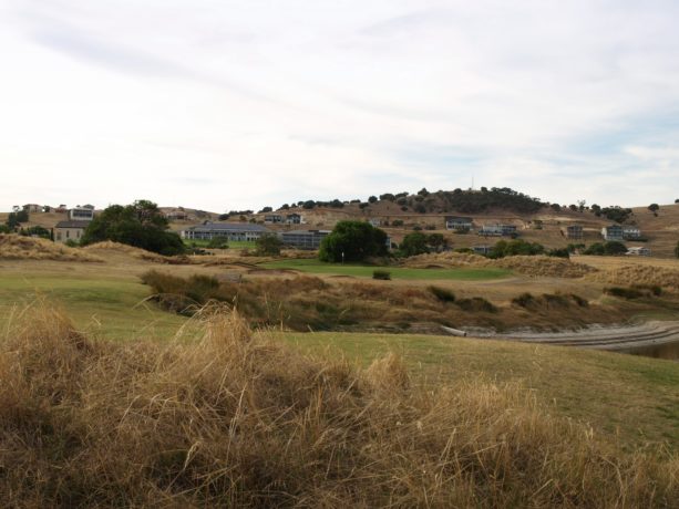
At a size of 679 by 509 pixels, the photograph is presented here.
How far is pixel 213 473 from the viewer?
4887 mm

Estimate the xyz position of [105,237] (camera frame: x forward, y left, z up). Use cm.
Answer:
(7606, 2660, 195)

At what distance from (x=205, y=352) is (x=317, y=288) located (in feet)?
97.8

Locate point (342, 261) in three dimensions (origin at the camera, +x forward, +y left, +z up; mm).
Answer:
(71250, -354, -768)

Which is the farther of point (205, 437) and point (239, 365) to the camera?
point (239, 365)

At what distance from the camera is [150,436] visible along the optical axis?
17.3 feet

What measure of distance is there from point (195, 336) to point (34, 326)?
2037mm

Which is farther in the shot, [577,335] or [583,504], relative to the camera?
[577,335]

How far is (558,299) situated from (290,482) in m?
37.8

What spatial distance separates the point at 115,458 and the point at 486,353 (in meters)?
9.49

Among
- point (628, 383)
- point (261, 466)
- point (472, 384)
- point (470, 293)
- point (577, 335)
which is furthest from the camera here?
point (470, 293)

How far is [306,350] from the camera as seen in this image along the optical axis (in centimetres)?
904

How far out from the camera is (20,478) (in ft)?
15.5

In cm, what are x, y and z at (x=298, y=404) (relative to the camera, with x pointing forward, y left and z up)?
(616, 38, -138)

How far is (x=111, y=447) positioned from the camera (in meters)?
5.09

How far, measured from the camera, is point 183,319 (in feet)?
56.0

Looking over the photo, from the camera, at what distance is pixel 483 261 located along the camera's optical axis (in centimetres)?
7281

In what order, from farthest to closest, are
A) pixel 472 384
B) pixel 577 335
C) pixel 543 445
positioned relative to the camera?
pixel 577 335, pixel 472 384, pixel 543 445

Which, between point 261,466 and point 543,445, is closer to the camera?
point 261,466

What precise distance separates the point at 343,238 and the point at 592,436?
65.7 meters

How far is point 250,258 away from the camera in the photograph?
6944 centimetres

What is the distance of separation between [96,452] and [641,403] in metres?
8.15

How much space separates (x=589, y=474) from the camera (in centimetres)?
562
